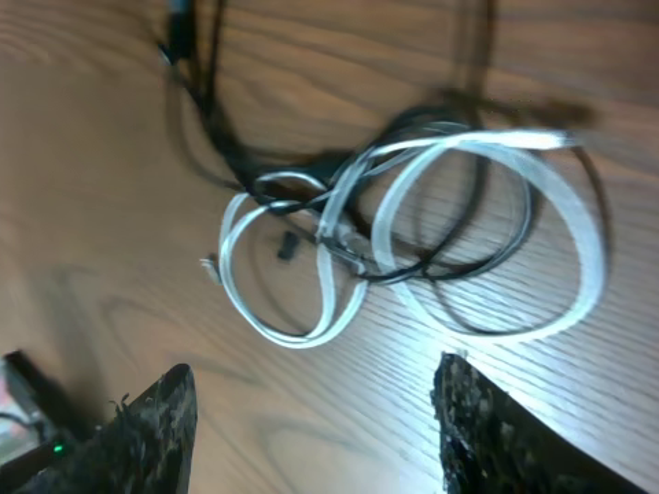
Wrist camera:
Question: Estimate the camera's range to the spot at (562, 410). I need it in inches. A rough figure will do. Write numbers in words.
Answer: eight inches

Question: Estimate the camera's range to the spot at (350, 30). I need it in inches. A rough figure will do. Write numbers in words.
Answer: eight inches

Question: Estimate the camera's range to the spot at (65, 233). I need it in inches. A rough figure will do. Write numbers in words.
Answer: seventeen inches

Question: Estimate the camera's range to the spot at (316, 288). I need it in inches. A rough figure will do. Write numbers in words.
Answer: ten inches

